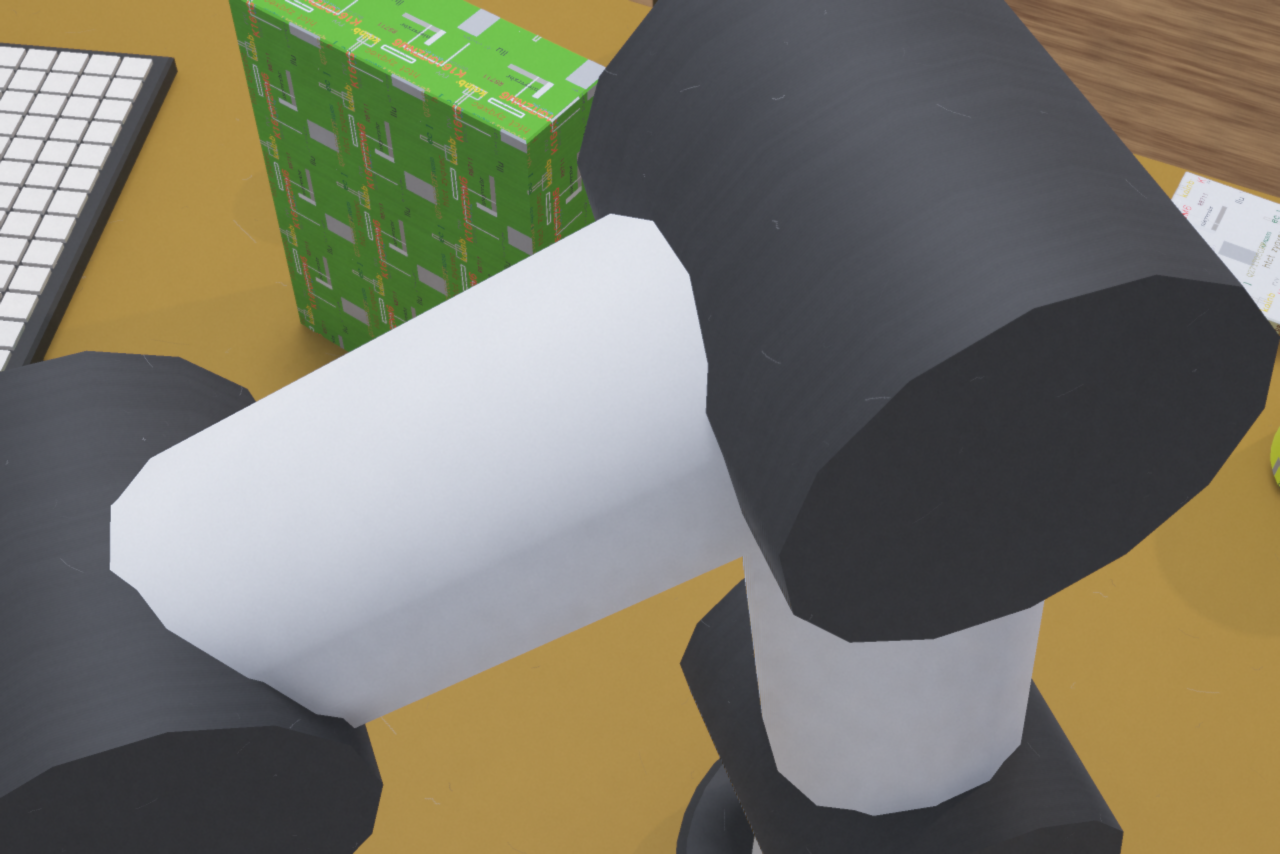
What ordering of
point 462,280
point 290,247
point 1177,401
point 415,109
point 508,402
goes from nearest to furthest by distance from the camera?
point 1177,401 < point 508,402 < point 415,109 < point 462,280 < point 290,247

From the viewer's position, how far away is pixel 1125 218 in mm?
290

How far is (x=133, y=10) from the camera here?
3.269ft

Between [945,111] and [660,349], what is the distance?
72mm

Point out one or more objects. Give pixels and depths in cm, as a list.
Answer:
- box (410,150): 66.8 cm

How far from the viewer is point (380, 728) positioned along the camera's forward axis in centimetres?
68.7

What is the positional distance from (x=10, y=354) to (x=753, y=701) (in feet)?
1.505

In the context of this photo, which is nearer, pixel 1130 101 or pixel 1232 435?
pixel 1232 435

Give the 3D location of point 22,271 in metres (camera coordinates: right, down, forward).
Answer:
(-0.317, -0.080, 0.831)

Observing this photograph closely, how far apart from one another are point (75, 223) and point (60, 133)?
72 mm

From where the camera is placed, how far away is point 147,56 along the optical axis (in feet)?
3.105

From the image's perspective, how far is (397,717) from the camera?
2.267 ft

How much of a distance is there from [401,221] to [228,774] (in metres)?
0.381

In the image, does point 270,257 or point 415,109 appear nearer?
point 415,109

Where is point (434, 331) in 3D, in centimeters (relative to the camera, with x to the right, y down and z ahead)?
(-4.5, -2.1, 35.7)

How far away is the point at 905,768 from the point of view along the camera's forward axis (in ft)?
1.499

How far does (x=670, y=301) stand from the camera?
1.070 feet

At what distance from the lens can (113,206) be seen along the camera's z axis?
882mm
